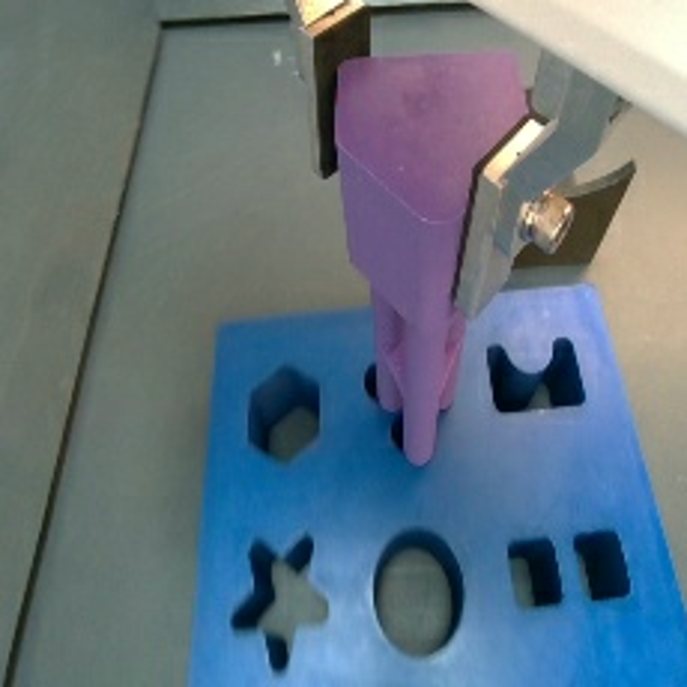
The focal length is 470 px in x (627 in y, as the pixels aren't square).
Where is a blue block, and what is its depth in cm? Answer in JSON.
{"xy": [563, 491], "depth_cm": 23.2}
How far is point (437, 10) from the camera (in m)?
0.45
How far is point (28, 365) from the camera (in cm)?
28.6
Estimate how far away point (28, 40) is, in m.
0.32
